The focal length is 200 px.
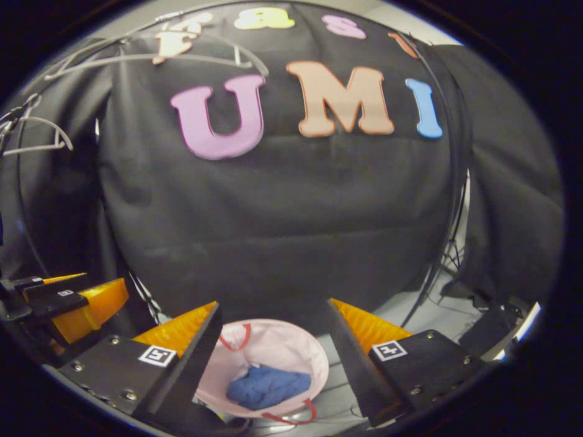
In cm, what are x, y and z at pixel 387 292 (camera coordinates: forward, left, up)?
(86.5, -49.8, -41.5)

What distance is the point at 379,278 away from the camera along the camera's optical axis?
0.80 m

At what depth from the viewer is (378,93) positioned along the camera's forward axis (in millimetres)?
508

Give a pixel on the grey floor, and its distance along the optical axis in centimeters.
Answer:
[405,306], 110.6 centimeters

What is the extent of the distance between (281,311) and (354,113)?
2.897ft

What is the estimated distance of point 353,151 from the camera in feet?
1.92

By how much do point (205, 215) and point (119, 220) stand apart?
1.049 feet

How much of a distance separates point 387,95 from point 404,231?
1.955 ft

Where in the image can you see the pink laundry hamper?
(286, 346)

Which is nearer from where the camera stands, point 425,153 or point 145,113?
point 145,113

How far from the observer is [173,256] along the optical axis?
1.941 feet

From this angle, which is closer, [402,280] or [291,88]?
[291,88]

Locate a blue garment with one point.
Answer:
[267,386]

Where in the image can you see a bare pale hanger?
[30,136]

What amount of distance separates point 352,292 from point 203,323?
81.0 cm

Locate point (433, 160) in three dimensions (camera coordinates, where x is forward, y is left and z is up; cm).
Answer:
(63.1, -59.2, 26.9)

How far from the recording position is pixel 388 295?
88.7cm

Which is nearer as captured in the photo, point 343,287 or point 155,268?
point 155,268

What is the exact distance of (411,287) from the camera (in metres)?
1.03

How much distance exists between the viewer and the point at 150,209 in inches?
20.22

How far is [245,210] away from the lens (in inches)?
23.63
